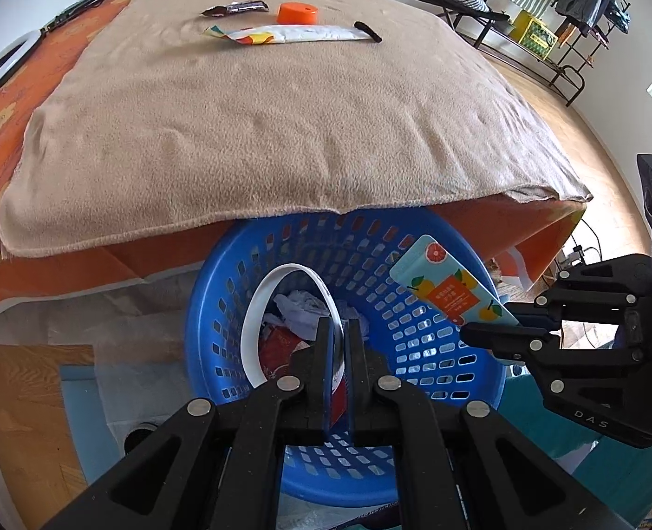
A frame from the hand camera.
1. What's the camera depth reading for the point at (226, 162)?
It's 5.7 in away.
2. From the camera's point of view, is the point at (463, 187) or the point at (119, 330) farther away?
Looks like the point at (119, 330).
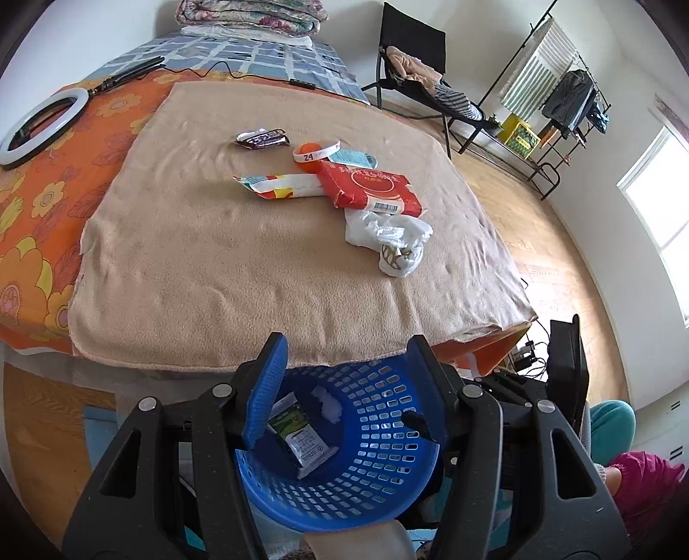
3. What's the camera depth reading for the point at (536, 95)?
It's 50.6 in away.
4. From the camera's point of view, is the point at (519, 175) or the point at (429, 292) farther away?
Looks like the point at (519, 175).
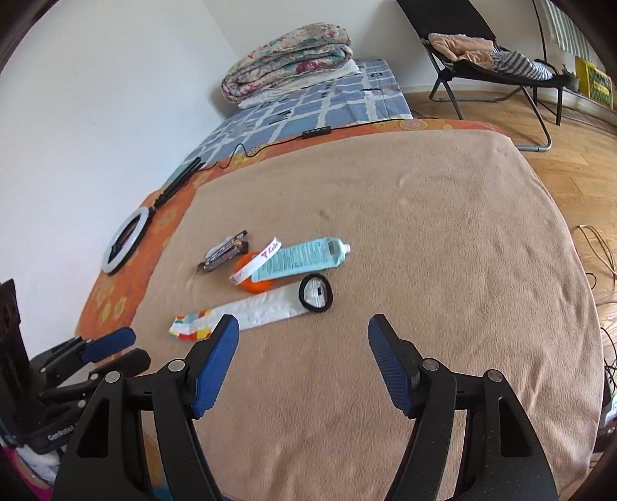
5. What's the camera depth reading for the point at (145, 194)?
It's 31.6 in away.
6. From the camera's point of view, is the point at (437, 187) or the point at (381, 426) farther away?
Looks like the point at (437, 187).
